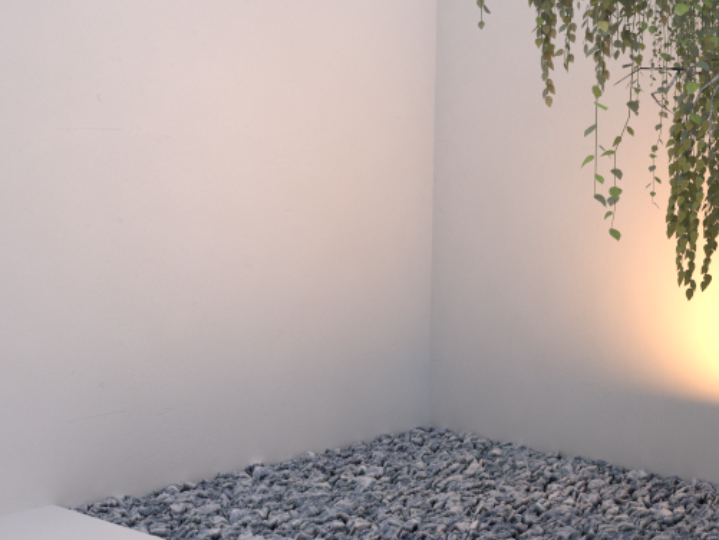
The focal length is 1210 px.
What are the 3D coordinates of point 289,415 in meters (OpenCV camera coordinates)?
(-0.22, 0.52, 4.68)

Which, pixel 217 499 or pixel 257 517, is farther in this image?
pixel 217 499

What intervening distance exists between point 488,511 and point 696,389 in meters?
0.83

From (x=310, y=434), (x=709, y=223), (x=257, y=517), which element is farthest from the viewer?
(x=310, y=434)

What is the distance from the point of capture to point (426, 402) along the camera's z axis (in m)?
5.10

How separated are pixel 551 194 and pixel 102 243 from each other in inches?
57.7

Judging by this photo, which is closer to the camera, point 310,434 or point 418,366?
point 310,434

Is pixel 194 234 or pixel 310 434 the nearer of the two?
pixel 194 234

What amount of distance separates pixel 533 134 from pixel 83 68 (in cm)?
147

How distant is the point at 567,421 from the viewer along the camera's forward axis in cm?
455

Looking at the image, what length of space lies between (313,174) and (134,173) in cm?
66

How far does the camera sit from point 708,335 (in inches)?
159

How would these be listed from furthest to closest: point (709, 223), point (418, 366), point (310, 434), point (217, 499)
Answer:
point (418, 366) → point (310, 434) → point (217, 499) → point (709, 223)

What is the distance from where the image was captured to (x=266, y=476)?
4.53m

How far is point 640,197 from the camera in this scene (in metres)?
4.23

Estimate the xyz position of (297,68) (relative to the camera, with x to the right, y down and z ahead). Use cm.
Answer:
(-20, -70, 457)

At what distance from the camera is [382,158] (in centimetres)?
484

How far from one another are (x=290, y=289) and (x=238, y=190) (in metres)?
0.41

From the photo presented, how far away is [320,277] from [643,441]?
1.33 m

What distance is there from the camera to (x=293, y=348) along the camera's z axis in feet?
15.3

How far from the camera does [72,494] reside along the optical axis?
4.21 metres

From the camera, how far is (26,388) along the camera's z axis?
4086mm

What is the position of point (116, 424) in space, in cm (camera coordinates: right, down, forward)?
(-70, 49, 428)
